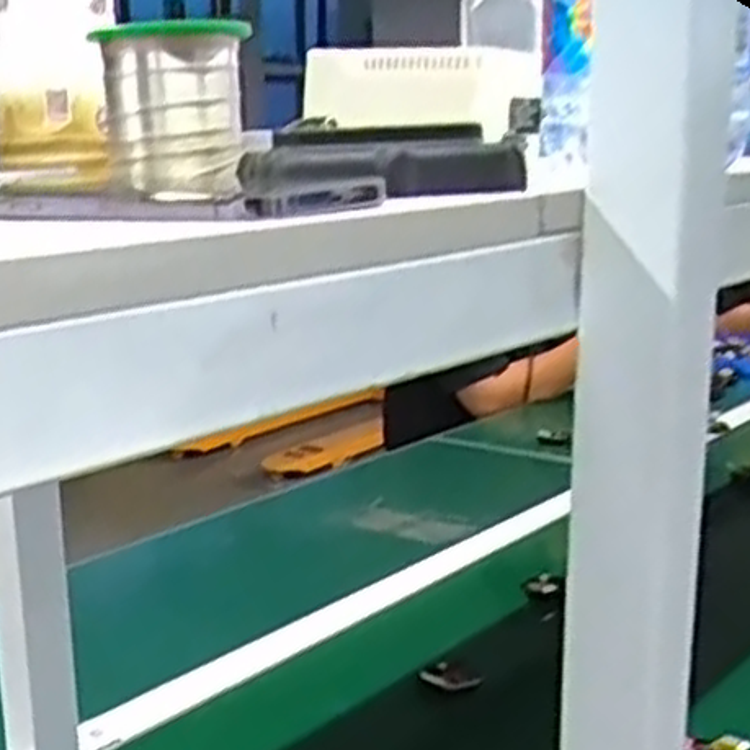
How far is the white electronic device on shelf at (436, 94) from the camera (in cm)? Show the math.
Endpoints: (303, 82), (541, 95)
True size ≈ 17.7 cm
Apparent size = √((541 - 303)² + (95 - 82)²) = 238 px
Focal length ≈ 1130 px
Depth = focal length × true size / apparent size = 1130 × 17.7 / 238 = 84.0 cm
